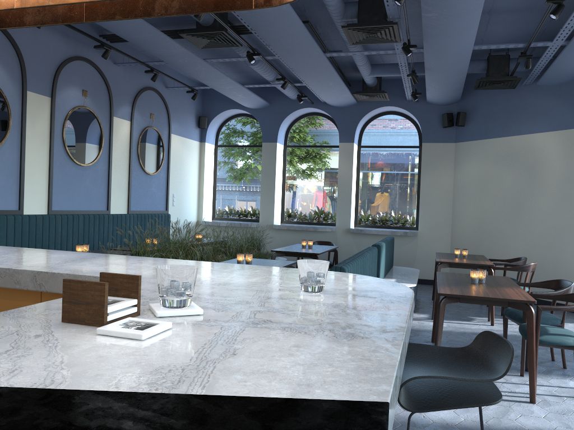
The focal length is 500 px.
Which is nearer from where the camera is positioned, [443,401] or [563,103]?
[443,401]

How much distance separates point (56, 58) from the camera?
21.6 feet

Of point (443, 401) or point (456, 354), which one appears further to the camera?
point (456, 354)

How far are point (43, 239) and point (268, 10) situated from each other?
158 inches

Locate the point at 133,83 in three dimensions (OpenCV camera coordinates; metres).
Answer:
(-2.55, -2.18, 8.25)

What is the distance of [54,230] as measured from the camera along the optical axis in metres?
6.57

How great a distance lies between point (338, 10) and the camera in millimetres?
5553

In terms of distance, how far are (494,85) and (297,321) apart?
760 cm

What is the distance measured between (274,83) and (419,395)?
7.69 m

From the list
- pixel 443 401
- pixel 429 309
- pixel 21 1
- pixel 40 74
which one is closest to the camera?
pixel 443 401

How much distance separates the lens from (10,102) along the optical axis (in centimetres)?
590

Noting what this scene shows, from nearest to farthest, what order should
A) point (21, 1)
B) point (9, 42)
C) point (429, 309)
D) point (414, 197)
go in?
point (21, 1) → point (9, 42) → point (429, 309) → point (414, 197)

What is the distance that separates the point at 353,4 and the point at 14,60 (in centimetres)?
405

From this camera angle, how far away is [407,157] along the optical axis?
9973 mm

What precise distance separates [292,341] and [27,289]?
1339mm

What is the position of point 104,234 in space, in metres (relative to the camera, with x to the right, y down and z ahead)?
(-2.78, 0.30, 7.57)

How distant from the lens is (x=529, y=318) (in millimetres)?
3706

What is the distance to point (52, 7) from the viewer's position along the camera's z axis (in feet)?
7.72

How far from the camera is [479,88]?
794 cm

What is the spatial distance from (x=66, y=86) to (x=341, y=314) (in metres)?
6.61

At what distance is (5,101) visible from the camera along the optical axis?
5810mm

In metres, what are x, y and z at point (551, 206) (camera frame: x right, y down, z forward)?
(4.02, -0.13, 7.55)

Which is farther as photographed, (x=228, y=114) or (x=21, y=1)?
(x=228, y=114)
